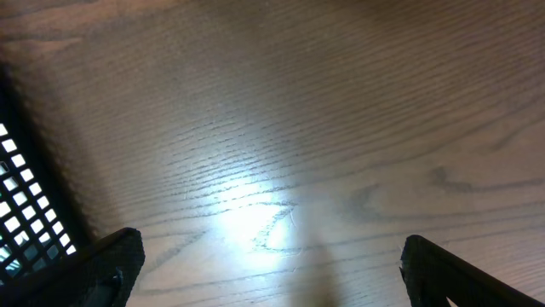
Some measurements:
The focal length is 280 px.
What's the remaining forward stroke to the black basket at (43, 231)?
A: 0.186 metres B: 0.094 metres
B
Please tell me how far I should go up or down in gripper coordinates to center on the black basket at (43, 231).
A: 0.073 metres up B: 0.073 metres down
B
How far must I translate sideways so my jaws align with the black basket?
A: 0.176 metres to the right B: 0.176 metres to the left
B
